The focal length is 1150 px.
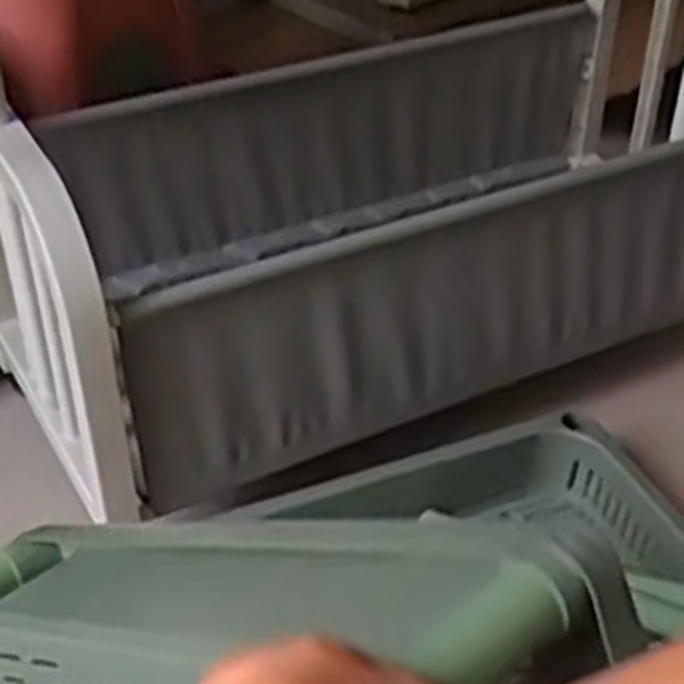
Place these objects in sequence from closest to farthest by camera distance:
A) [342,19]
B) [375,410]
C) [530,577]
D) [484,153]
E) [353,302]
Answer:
[530,577], [353,302], [375,410], [484,153], [342,19]

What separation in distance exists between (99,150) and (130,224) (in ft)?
0.320

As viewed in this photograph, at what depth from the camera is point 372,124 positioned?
127.3cm

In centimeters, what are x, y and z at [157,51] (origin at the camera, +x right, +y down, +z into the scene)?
(-20.0, -31.4, 126.2)

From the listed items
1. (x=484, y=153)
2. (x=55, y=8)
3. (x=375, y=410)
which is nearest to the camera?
(x=375, y=410)

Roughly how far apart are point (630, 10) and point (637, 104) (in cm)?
12.6

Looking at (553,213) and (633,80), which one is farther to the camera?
(633,80)

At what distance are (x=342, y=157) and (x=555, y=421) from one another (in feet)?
1.293

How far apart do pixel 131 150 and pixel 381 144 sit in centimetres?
28.9

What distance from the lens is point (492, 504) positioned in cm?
107.8

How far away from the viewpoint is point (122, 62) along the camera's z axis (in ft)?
4.061

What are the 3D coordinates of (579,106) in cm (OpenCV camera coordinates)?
(29.3, -29.0, 141.7)

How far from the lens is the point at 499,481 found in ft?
3.513

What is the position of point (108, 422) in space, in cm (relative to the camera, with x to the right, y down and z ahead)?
(-17.8, 6.2, 88.2)

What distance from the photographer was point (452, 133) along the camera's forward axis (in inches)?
52.62

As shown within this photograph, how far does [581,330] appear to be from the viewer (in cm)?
119.1

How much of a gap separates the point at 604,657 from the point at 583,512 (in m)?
0.738

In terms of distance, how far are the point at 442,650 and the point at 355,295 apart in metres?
0.570

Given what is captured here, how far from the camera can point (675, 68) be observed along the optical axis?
1.289 meters

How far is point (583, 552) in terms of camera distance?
375 mm

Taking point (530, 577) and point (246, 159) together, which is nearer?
point (530, 577)

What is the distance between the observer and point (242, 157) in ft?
4.010
